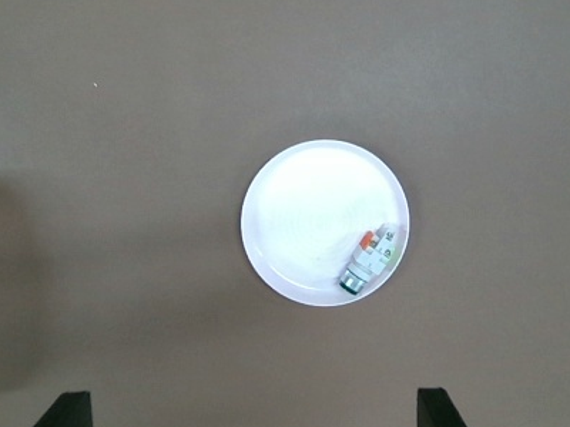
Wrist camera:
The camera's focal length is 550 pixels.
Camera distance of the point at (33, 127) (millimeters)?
616 mm
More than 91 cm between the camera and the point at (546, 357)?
No
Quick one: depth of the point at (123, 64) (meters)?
0.605 m
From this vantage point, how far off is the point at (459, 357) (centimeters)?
63.6 cm
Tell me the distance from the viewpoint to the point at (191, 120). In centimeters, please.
61.1 cm
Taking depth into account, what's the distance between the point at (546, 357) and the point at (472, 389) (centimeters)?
9.2 cm
